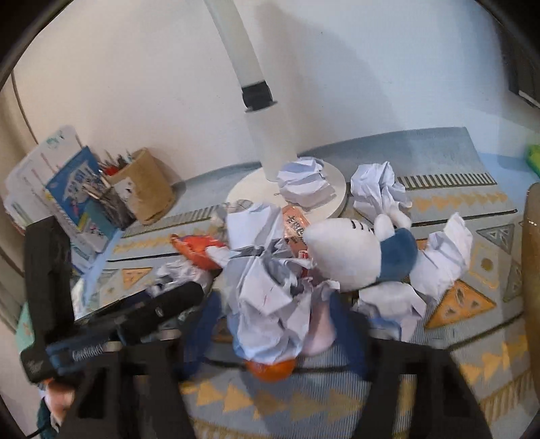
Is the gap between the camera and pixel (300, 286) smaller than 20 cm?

yes

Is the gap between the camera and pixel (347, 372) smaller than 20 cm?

yes

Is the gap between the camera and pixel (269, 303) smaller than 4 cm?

no

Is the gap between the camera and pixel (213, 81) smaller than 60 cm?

yes

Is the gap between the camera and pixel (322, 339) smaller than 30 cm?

yes

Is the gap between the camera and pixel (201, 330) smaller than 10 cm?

yes

